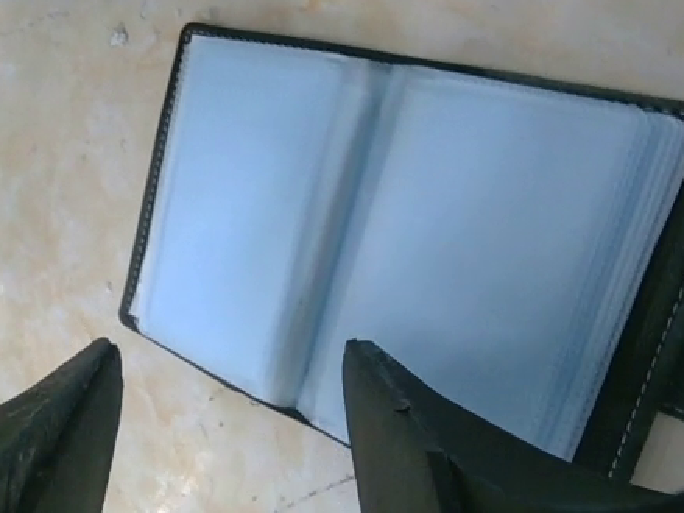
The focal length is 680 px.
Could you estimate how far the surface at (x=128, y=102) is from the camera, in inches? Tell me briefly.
Along the camera's viewing axis, the surface at (x=128, y=102) is 9.1 inches out.
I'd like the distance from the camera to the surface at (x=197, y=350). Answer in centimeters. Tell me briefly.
Seen from the camera, the surface at (x=197, y=350) lies at a depth of 20.1 centimeters.
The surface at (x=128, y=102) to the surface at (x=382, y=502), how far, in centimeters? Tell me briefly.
Straight-line distance, the surface at (x=128, y=102) to the surface at (x=382, y=502): 17.3 centimeters.
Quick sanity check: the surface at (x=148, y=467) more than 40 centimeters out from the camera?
No.
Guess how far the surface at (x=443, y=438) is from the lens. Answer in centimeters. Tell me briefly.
The surface at (x=443, y=438) sits 9.1 centimeters from the camera.
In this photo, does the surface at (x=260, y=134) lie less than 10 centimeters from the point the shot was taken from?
No.
